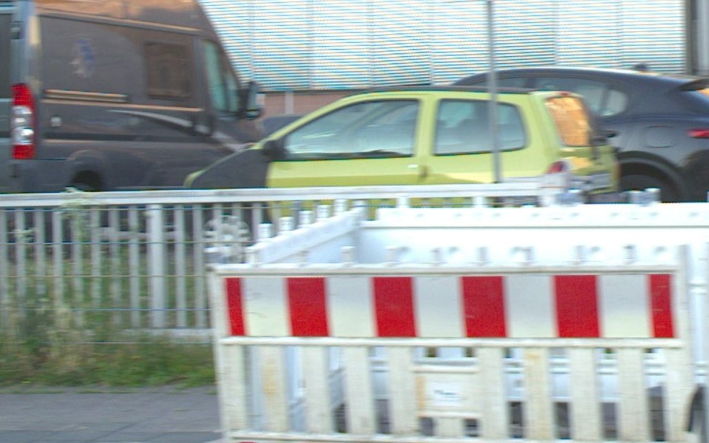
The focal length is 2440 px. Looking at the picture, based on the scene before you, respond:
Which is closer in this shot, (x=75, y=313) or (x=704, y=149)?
(x=75, y=313)

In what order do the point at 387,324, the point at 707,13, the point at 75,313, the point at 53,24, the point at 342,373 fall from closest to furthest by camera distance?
1. the point at 387,324
2. the point at 342,373
3. the point at 75,313
4. the point at 53,24
5. the point at 707,13

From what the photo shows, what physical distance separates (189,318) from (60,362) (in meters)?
0.91

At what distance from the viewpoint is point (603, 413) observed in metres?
12.2

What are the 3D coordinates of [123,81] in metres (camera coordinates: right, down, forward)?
(-1.94, -1.17, 20.49)

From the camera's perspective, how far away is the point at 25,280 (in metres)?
16.2

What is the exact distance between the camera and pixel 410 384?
1242 centimetres

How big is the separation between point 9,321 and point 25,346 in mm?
243

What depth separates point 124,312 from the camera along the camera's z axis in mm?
14940

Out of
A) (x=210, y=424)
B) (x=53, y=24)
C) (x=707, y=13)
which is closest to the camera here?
(x=210, y=424)

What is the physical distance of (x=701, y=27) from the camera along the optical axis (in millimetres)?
50621

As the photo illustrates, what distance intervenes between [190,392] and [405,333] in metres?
4.73

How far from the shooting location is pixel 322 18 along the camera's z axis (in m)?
53.7

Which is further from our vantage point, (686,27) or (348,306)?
(686,27)

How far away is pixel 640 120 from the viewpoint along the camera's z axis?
20.4 meters

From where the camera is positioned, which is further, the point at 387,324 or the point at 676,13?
the point at 676,13

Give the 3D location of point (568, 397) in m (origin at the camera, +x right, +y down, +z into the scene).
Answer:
(1.08, 0.88, 12.26)

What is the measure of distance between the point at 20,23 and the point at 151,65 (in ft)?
5.85

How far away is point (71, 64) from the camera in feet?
65.0

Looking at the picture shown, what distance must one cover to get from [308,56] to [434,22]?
303 cm

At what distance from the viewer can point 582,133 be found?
18.1m

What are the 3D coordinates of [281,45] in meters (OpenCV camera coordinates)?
(-1.61, -3.87, 54.07)

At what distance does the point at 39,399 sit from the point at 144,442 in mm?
2000
